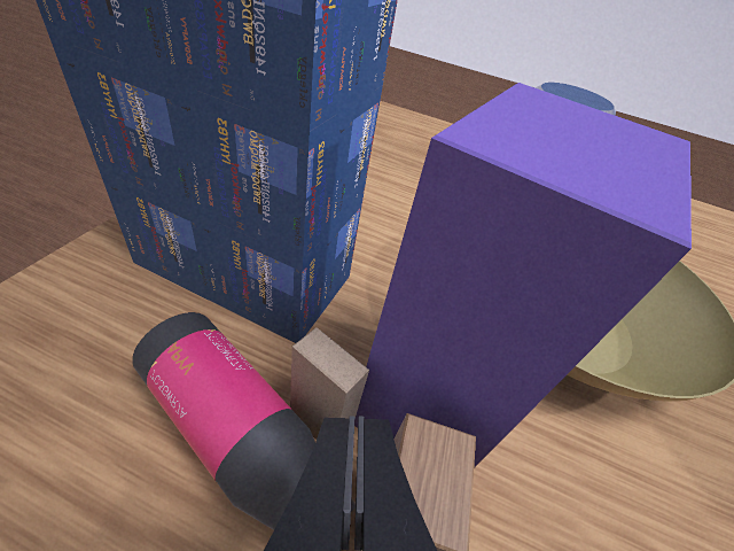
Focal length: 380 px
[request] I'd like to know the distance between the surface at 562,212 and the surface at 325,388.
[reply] 11.6cm
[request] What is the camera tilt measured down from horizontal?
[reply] 44°
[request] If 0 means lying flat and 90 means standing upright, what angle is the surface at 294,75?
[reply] 90°
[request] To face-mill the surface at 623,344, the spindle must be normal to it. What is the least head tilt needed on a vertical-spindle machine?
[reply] 0°
